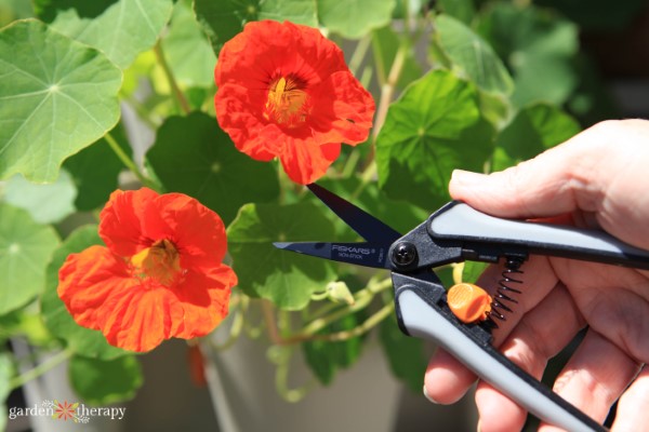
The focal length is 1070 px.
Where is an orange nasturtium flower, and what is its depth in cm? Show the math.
Location: (149, 272)
Opposite edges: (71, 313), (223, 231)
Apparent size = sqrt((223 - 71)^2 + (313 - 231)^2) = 173 px
True size ≈ 5.9 cm
Distance = focal length * true size / apparent size = 1070 * 5.9 / 173 = 36.5 cm
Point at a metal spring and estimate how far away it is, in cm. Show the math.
Location: (505, 291)
Opposite edges: (493, 326), (517, 258)
Apparent size = sqrt((517 - 493)^2 + (326 - 258)^2) = 72 px
True size ≈ 2.6 cm
Distance = focal length * true size / apparent size = 1070 * 2.6 / 72 = 38.6 cm
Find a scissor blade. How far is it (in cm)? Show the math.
Location: (342, 252)
Opposite edges: (273, 243), (386, 256)
Apparent size = sqrt((386 - 273)^2 + (256 - 243)^2) = 114 px
True size ≈ 4.0 cm
Distance = focal length * true size / apparent size = 1070 * 4.0 / 114 = 37.5 cm
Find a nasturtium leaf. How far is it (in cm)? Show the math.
Location: (432, 138)
Opposite edges: (399, 199), (462, 80)
Apparent size = sqrt((462 - 399)^2 + (199 - 80)^2) = 135 px
True size ≈ 5.2 cm
Distance = focal length * true size / apparent size = 1070 * 5.2 / 135 = 41.2 cm
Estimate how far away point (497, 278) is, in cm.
39.3
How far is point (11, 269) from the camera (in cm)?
44.2
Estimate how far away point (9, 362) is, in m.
0.47
